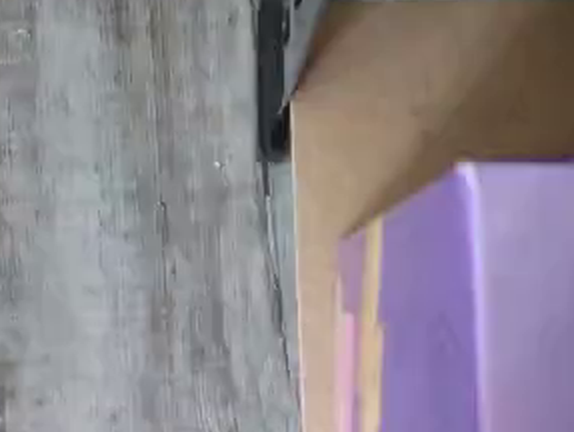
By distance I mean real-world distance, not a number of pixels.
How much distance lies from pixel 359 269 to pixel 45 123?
0.174 metres

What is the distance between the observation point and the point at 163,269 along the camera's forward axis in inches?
14.32

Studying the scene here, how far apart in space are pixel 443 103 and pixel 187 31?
104 millimetres

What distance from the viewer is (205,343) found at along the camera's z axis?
36.3 cm

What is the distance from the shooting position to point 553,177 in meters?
0.104

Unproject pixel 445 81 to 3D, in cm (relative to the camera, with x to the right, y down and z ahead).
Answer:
(3.9, -3.4, 30.0)

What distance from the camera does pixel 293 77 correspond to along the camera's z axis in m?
0.286

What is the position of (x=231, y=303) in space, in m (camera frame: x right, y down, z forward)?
(-0.017, 0.026, 0.365)

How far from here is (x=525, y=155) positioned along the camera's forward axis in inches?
11.75

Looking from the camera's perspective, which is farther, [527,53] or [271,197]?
[271,197]

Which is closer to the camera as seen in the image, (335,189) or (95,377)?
(335,189)

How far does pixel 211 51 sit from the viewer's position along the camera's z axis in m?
0.371

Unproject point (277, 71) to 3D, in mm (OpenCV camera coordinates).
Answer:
(-3, -42, 350)

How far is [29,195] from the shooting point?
0.362 metres

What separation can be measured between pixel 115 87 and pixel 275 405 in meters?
0.108

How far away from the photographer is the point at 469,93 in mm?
300

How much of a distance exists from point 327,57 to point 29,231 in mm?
116

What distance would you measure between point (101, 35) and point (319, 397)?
0.462ft

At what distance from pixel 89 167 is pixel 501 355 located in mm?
273

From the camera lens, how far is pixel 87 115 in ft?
1.200

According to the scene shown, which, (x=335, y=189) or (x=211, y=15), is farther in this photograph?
(x=211, y=15)
